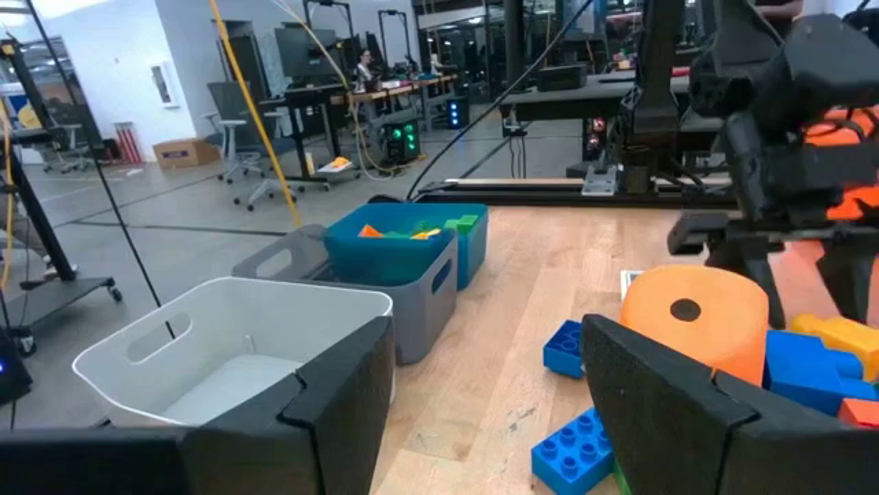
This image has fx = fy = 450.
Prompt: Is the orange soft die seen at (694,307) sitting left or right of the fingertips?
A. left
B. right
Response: B.

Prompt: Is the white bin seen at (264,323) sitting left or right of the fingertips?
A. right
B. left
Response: B.

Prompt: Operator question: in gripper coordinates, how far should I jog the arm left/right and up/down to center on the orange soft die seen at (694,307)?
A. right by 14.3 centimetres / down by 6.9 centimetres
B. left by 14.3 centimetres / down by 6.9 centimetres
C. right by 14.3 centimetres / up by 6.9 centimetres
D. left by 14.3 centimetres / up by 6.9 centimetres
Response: A.

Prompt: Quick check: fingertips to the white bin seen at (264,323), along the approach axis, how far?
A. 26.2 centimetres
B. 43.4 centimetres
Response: A.

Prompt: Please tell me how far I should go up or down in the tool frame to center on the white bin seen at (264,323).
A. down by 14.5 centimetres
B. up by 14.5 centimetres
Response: A.

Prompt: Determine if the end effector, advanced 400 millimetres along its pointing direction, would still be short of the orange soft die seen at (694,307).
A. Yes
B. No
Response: B.

